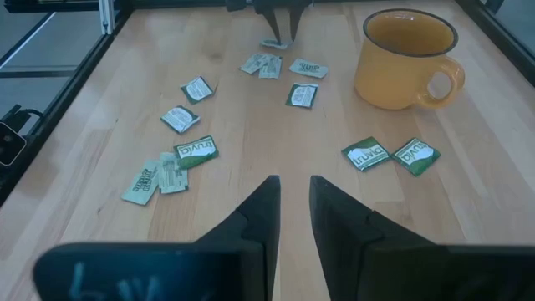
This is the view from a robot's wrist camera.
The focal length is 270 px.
Input: To pan the camera from the mug toward the pale green packet near column 196, row 151, which way should it turn, right or left?
Options: left | right
Output: left
Input: If the pale green packet near column 196, row 151 tows the mug behind it, which way is the pair heading in the image, left or right?
Options: right | left
Output: left
Input: If a horizontal line swept down the image from its top edge, which would it touch first, the pale green packet near column 196, row 151 or the mug?
Options: the mug | the pale green packet
Output: the mug
